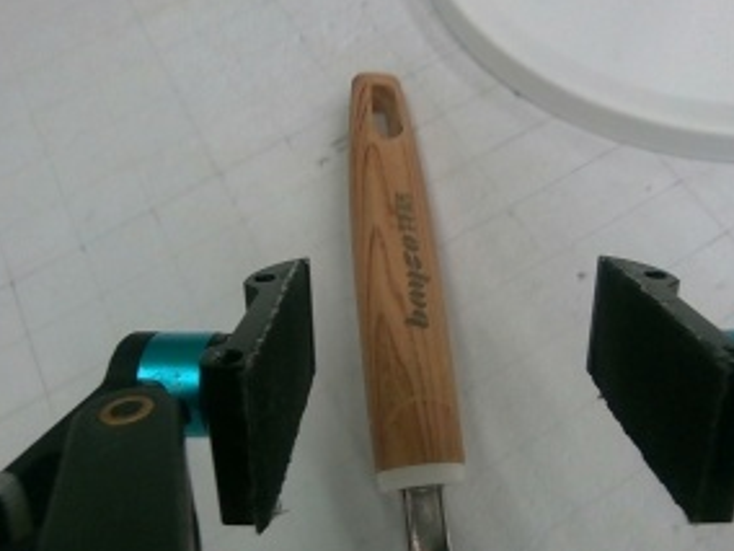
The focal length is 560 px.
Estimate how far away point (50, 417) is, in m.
0.16
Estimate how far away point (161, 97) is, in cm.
18.8
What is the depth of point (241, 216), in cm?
17.3
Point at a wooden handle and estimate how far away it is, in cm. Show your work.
Position in the image: (401, 298)
Endpoints: (357, 285), (439, 275)
Span in the image = √((439 − 357)² + (285 − 275)²) = 83 px
Real span ≈ 2.1 cm
Distance from the camera = focal length × real span / span in the image = 560 × 2.1 / 83 = 14.2 cm
